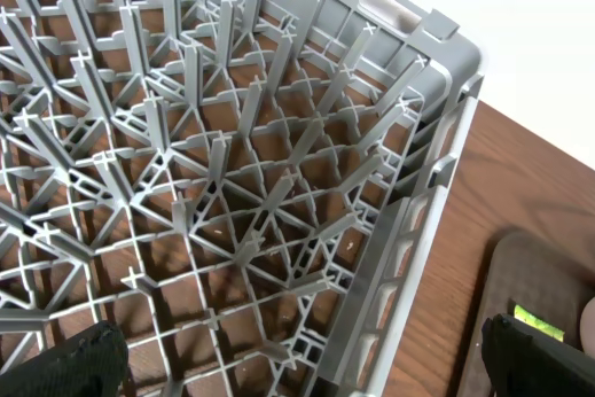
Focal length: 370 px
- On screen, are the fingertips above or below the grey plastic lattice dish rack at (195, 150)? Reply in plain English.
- In the picture, the fingertips are below the grey plastic lattice dish rack at (195, 150).
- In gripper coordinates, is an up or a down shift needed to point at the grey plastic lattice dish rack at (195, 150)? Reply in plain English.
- In the gripper's own frame, the vertical direction toward the grey plastic lattice dish rack at (195, 150) is down.
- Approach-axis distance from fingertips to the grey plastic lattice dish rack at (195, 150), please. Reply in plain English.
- The along-axis distance from the fingertips to the grey plastic lattice dish rack at (195, 150) works out to 24.9 cm.
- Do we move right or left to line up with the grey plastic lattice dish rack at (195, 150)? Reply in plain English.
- To grasp the grey plastic lattice dish rack at (195, 150), the jaws have to slide left.
